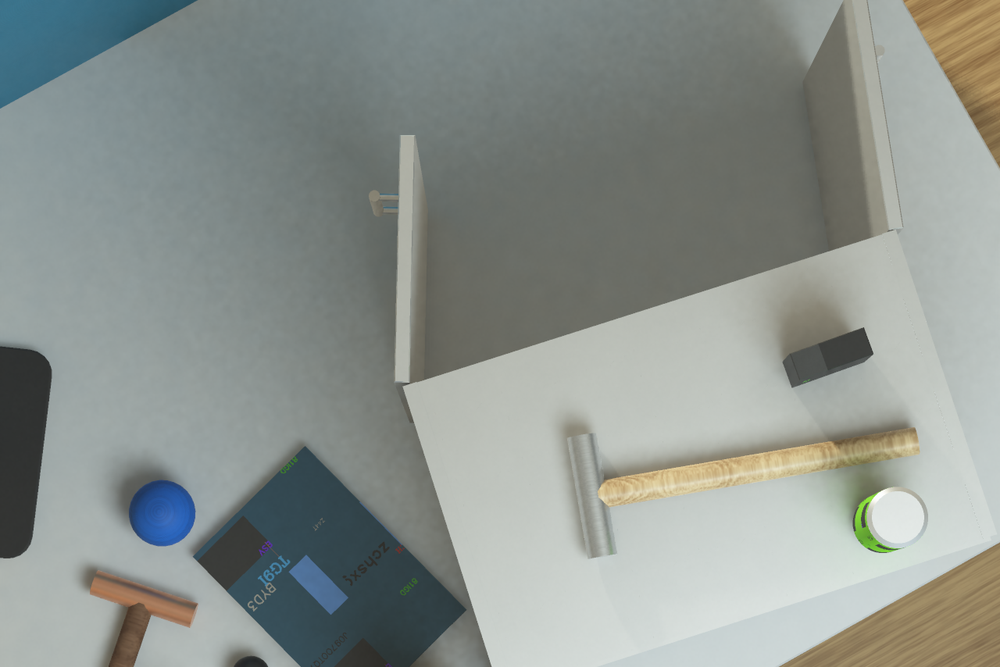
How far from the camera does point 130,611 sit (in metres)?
3.709

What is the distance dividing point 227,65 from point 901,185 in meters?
0.723

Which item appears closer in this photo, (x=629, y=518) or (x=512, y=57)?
(x=629, y=518)

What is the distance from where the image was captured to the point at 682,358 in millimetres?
3224

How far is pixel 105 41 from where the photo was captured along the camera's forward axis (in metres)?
3.743

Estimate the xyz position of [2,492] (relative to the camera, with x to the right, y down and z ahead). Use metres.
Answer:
(-0.519, 0.166, 3.734)

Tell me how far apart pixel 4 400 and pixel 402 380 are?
0.676 metres

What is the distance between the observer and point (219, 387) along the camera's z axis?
375.4 cm

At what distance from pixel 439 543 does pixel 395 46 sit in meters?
0.528

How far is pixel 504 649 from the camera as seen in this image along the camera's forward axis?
3200mm

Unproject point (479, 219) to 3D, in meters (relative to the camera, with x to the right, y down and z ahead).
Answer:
(-0.022, -0.121, 3.770)

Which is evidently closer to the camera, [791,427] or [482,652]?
[791,427]

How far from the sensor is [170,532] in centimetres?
368.0

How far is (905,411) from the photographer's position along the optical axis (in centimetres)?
321.9

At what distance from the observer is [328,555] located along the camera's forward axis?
3723mm

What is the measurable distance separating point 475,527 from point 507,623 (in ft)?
0.298

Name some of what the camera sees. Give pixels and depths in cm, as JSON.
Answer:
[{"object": "book", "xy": [327, 574], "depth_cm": 372.1}, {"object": "box", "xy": [827, 357], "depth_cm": 313.8}]
